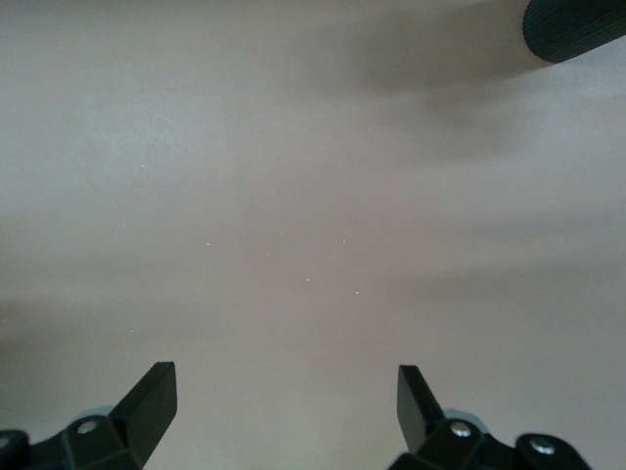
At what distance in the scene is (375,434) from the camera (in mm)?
612

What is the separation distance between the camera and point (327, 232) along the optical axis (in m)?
0.547

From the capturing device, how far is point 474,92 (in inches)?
19.56

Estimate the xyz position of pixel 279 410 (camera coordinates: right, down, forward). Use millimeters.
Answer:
(-59, 283, 612)

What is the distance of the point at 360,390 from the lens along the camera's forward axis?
0.596 meters

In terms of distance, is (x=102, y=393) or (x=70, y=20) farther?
(x=102, y=393)

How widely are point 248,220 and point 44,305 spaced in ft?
1.192

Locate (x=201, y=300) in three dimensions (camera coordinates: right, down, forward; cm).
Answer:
(-17.5, 9.7, 58.0)

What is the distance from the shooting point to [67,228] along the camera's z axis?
1.862 ft

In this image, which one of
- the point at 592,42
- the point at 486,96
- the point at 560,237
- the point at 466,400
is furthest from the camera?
the point at 466,400

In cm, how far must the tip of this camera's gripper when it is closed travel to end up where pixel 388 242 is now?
40.2

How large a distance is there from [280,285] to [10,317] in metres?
0.445

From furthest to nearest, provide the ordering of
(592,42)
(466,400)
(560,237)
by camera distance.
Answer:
1. (466,400)
2. (560,237)
3. (592,42)

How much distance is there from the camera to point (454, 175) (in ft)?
1.708

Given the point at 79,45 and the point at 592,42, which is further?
the point at 79,45

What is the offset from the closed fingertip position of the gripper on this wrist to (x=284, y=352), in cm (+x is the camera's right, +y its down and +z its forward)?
(-3.8, 12.0, 42.6)

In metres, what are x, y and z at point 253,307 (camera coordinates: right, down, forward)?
(-0.094, 0.109, 0.578)

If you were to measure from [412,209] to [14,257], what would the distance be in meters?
0.610

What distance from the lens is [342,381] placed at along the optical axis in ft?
1.952

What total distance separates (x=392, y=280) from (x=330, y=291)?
3.68 inches

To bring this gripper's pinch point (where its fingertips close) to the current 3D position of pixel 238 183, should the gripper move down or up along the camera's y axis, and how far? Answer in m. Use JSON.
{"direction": "up", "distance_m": 0.135}

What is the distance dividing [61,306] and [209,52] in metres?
0.454

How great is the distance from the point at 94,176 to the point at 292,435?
0.509m

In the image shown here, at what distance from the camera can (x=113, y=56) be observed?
51.3 cm

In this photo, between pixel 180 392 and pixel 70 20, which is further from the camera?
pixel 180 392

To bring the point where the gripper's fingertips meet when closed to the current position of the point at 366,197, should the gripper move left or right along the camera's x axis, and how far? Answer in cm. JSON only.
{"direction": "right", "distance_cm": 8.2}

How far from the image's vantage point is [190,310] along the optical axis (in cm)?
58.4
